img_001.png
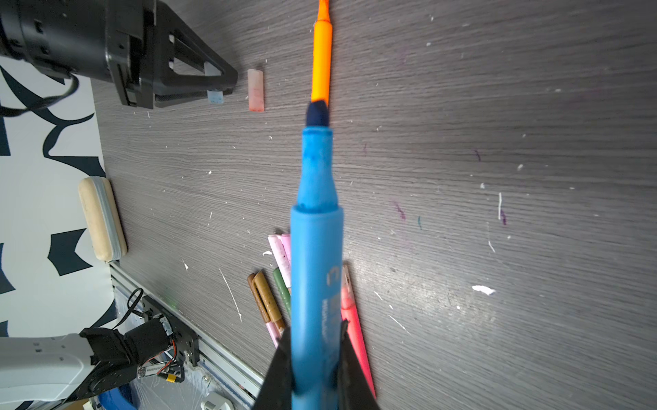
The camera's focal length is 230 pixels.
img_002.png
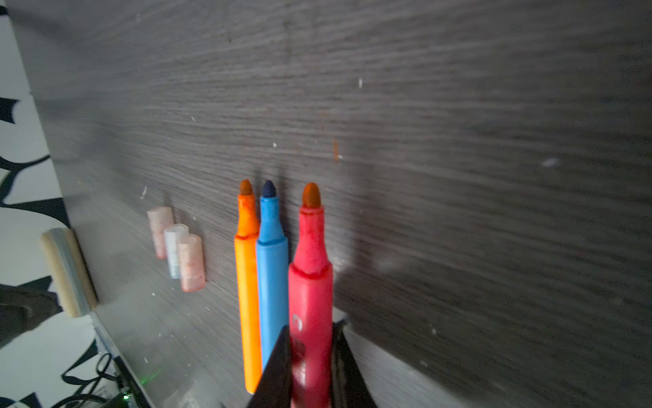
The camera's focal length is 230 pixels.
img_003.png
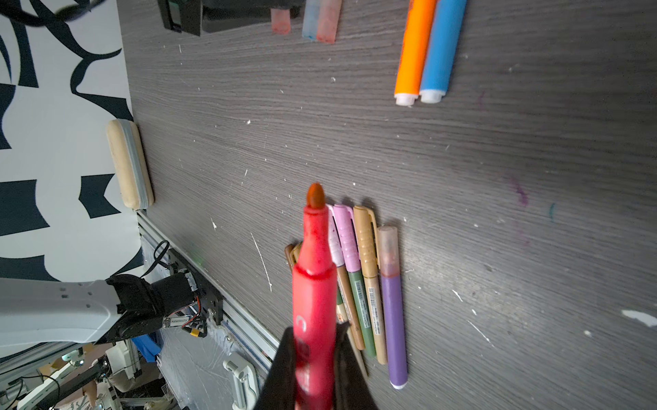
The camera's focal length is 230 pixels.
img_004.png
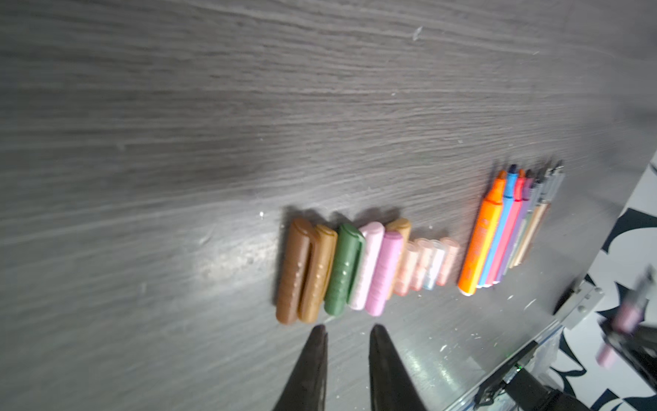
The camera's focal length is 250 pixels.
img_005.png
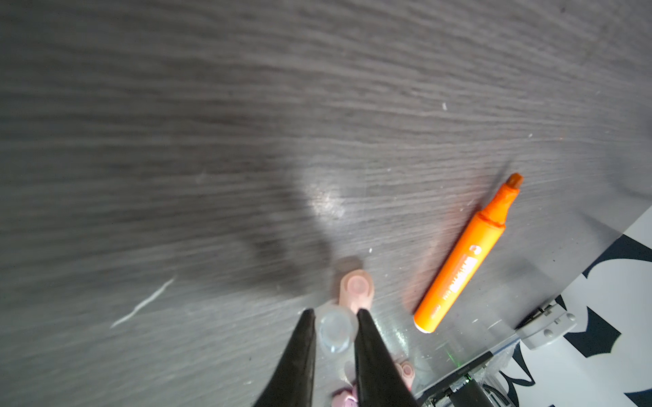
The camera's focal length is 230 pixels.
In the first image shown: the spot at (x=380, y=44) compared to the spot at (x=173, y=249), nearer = the spot at (x=380, y=44)
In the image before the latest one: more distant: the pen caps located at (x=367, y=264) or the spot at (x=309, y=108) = the pen caps located at (x=367, y=264)
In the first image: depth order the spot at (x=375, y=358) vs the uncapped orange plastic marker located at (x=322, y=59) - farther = the spot at (x=375, y=358)
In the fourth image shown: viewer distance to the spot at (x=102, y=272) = 10.4 cm
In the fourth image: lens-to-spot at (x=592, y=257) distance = 50.6 cm
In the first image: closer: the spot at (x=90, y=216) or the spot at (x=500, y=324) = the spot at (x=500, y=324)
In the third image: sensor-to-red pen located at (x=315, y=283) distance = 6.9 cm
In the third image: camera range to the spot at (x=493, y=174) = 14.0 cm
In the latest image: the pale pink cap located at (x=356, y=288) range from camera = 10.2 cm
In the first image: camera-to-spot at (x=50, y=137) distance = 50.3 cm
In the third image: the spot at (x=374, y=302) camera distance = 19.6 cm
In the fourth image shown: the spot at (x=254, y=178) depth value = 11.4 cm
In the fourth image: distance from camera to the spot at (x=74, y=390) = 11.9 cm
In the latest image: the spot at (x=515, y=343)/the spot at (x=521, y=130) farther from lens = the spot at (x=515, y=343)
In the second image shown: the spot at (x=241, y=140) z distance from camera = 11.3 cm
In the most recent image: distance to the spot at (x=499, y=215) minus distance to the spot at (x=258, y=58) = 6.8 cm
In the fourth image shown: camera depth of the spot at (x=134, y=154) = 9.3 cm
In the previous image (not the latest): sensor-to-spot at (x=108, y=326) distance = 11.4 cm
